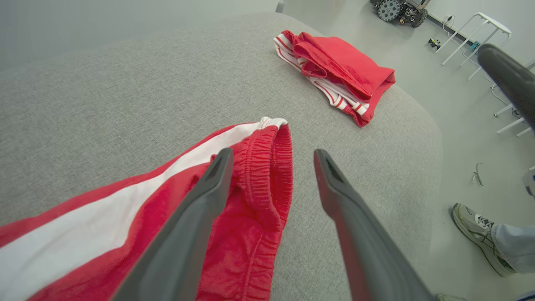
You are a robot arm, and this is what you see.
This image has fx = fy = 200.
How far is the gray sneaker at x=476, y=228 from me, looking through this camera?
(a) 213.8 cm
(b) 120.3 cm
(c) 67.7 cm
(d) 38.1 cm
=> c
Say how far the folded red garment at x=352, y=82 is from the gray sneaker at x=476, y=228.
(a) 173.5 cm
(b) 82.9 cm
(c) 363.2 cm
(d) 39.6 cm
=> b
